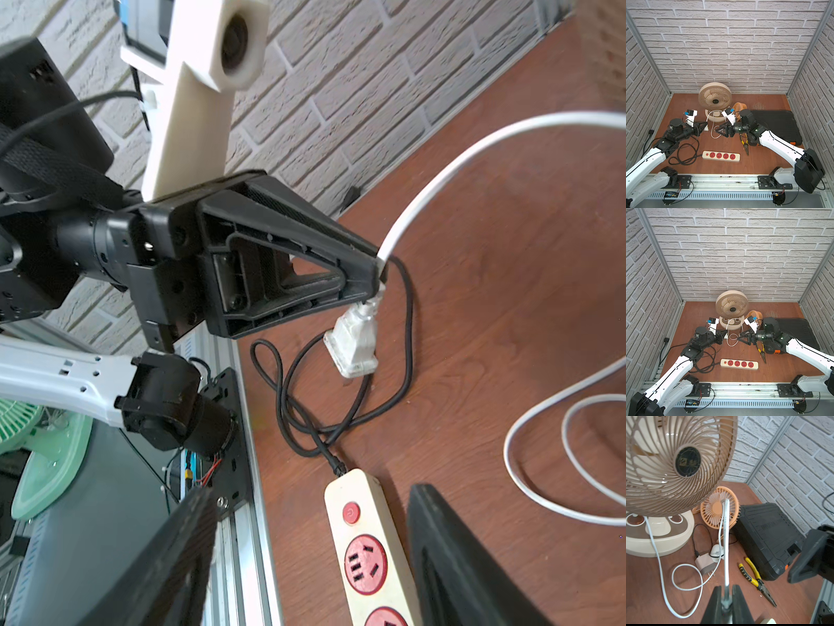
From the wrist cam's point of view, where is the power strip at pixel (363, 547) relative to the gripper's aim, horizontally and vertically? Needs 38 mm right and 197 mm down to point at the power strip at pixel (363, 547).
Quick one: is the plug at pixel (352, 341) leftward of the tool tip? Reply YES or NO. NO.
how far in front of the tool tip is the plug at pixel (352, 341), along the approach About 82 mm.
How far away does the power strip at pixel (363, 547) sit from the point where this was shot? Somewhere near 280 mm.
